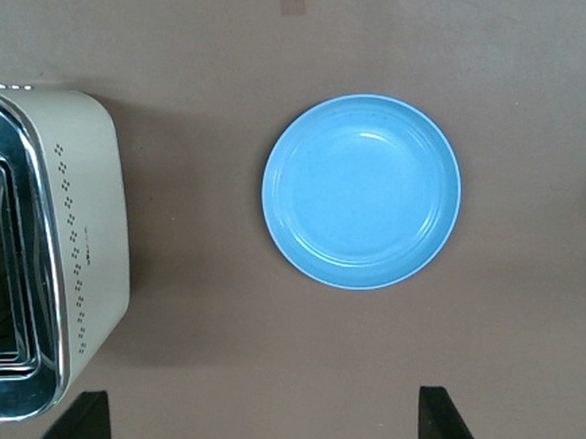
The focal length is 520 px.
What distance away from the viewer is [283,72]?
51.3cm

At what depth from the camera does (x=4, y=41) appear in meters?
0.503

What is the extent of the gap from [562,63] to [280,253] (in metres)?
0.346

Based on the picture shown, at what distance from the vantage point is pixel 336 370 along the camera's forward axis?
1.933 ft

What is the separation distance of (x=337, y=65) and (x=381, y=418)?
397 mm

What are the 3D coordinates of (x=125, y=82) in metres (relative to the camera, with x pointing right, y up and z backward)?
(-0.165, 0.135, -0.514)

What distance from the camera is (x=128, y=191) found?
539 millimetres

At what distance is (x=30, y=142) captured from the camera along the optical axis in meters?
0.350

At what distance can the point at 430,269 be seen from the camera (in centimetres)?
56.3

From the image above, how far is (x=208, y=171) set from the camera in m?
0.535

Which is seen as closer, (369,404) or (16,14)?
(16,14)

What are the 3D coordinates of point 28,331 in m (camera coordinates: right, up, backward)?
(-0.192, -0.082, -0.383)

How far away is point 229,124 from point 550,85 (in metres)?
0.328

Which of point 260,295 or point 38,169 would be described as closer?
point 38,169

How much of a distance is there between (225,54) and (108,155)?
0.489 ft

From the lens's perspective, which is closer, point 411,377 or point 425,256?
point 425,256

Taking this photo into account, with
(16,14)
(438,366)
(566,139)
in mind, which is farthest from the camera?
(438,366)

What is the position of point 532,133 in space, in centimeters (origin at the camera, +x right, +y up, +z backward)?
(24.8, 8.8, -53.1)

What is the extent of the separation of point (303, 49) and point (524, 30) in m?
0.221

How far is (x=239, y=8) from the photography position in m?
0.499

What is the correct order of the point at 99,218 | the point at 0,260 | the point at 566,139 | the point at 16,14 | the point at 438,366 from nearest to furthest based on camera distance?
1. the point at 0,260
2. the point at 99,218
3. the point at 16,14
4. the point at 566,139
5. the point at 438,366

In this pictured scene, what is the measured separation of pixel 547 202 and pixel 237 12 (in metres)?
0.375

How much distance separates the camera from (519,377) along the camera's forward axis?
0.595m
